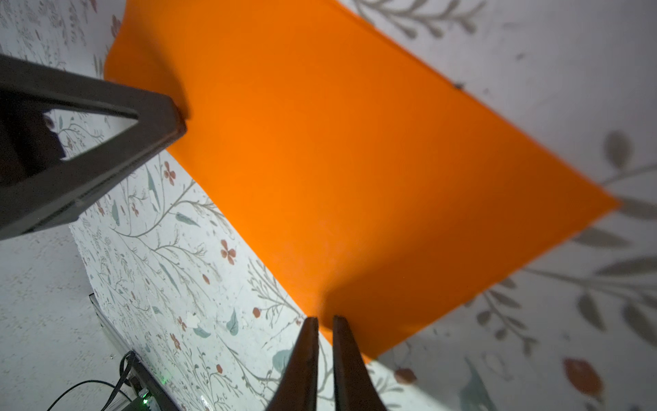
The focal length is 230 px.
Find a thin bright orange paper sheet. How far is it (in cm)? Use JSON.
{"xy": [388, 196], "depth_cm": 6.9}
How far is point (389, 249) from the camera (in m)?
0.074
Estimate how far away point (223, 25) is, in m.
0.086
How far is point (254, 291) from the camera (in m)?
0.127
